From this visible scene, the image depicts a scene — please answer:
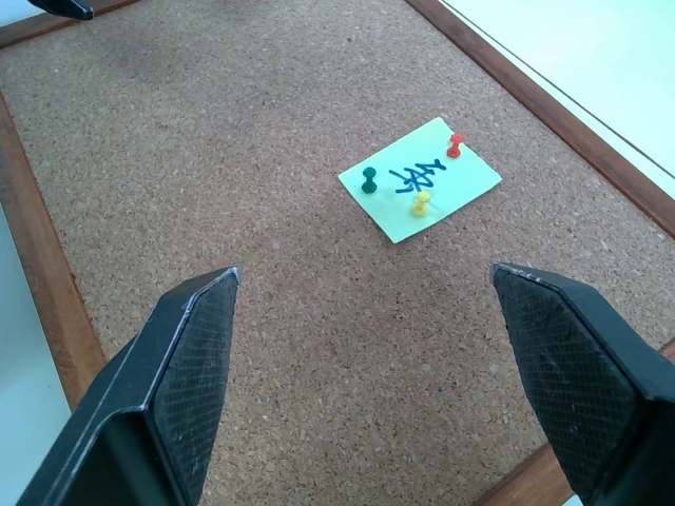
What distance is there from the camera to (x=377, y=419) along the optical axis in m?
0.172

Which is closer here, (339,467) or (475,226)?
(339,467)

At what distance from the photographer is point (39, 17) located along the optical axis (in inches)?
11.09

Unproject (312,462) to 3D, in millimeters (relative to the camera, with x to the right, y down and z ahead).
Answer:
(-7, 84, 165)

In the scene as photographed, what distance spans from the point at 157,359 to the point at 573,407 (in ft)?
0.229

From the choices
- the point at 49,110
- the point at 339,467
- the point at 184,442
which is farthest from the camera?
the point at 49,110

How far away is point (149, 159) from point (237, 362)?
129mm

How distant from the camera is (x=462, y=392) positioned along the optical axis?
0.177 m

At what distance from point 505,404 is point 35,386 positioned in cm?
20.4

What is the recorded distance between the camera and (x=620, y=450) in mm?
60

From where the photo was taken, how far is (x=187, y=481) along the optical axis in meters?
0.067

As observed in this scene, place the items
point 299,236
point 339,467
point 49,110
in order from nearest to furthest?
point 339,467, point 299,236, point 49,110

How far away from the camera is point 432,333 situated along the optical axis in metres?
0.189

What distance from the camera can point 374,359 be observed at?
0.184 meters

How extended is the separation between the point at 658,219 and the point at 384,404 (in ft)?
0.574

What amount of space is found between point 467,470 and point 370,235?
4.44 inches

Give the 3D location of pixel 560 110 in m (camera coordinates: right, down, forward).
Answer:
(0.138, -0.086, 0.247)

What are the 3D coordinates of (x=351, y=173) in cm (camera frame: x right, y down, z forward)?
(1.1, -4.3, 22.8)

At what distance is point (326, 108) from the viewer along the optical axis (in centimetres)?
25.1

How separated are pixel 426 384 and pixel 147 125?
211mm

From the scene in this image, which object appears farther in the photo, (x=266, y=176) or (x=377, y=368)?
(x=266, y=176)

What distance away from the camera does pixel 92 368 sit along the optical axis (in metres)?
0.177

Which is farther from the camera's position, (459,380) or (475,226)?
(475,226)
